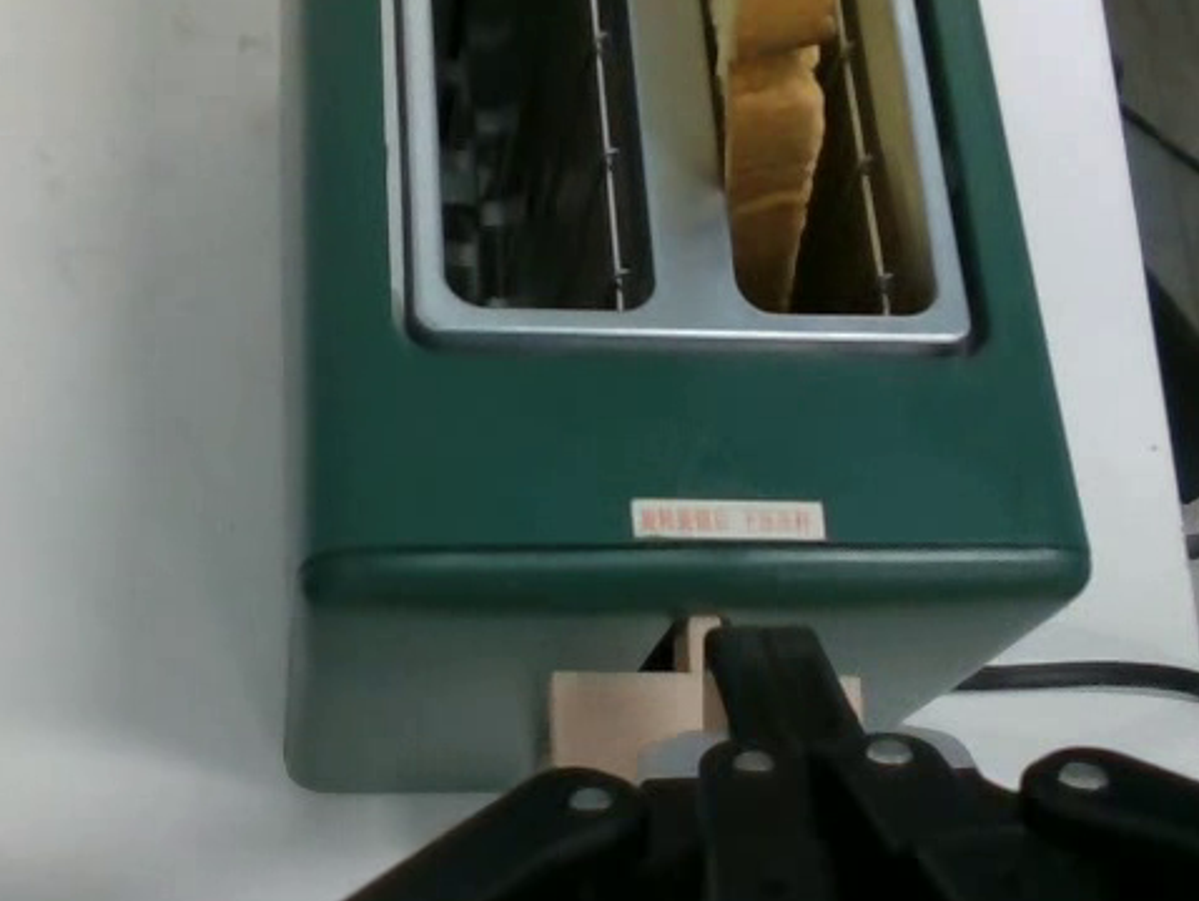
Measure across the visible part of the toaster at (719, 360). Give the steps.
Physical size ≈ 12.0 cm
Edge pixels: (292, 363), (1047, 359)
Size in pixels = √((1047 − 292)² + (363 − 359)²) = 755 px
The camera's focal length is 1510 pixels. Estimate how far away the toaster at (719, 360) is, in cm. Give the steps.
Distance from the camera = focal length × physical size / size in pixels = 1510 × 12.0 / 755 = 24.0 cm
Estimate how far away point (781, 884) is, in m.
0.125
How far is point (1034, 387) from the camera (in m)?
0.242
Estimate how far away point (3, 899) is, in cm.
34.0
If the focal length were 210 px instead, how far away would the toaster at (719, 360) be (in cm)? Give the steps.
Distance from the camera = focal length × physical size / size in pixels = 210 × 12.0 / 755 = 3.3 cm
